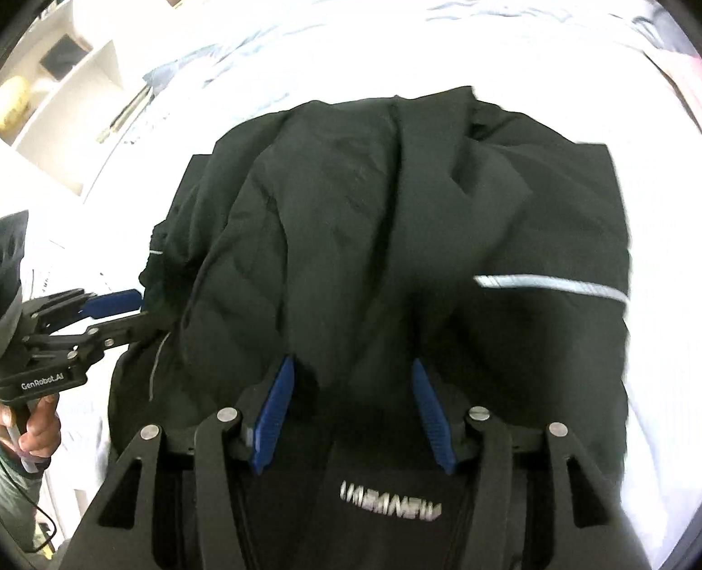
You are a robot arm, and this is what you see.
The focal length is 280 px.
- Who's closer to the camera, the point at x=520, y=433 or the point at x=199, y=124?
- The point at x=520, y=433.
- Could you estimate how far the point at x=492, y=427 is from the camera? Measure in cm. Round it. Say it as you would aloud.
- Seven centimetres.
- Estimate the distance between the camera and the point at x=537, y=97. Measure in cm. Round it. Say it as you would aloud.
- Twenty-three centimetres.
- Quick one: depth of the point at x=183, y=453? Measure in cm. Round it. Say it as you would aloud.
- Six centimetres.
